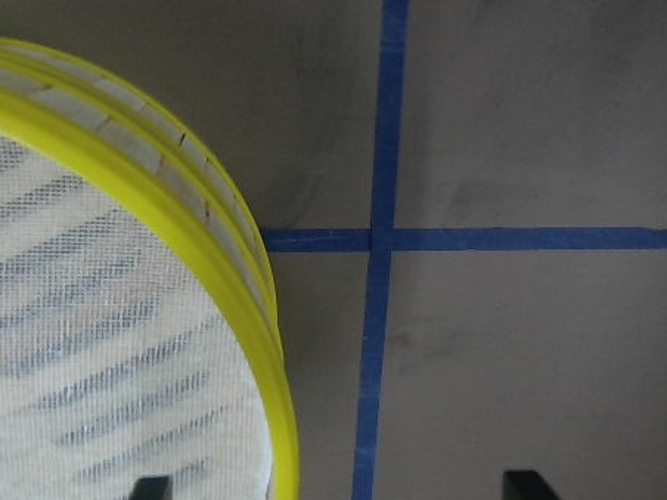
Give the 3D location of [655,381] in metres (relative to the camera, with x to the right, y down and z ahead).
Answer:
(0.152, 0.062, 0.333)

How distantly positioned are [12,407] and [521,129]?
0.21m

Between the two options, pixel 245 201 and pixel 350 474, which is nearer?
pixel 245 201

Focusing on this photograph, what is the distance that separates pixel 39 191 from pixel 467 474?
245 millimetres

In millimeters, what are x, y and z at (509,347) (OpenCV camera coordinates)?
(80, 44, 315)

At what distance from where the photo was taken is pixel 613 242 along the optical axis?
306mm

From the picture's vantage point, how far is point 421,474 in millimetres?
330

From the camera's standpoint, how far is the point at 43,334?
0.19 m

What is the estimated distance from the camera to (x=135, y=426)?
8.05 inches

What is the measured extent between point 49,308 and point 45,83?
0.06 m

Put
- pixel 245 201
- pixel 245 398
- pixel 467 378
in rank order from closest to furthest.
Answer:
1. pixel 245 398
2. pixel 245 201
3. pixel 467 378

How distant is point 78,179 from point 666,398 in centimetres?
29.1

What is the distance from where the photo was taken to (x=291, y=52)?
261 millimetres

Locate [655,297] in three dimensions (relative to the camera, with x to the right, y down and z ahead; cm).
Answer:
(14.5, 2.1, 31.8)

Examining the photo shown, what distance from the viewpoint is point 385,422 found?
1.043ft

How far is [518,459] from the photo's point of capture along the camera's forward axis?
33.5cm

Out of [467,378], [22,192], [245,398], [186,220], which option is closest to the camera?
[186,220]

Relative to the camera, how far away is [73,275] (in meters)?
0.19

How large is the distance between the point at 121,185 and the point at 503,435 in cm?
24.7

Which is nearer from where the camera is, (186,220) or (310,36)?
(186,220)

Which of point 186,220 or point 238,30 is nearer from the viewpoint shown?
point 186,220

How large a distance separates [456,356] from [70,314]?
0.18m

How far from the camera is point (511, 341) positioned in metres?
0.31
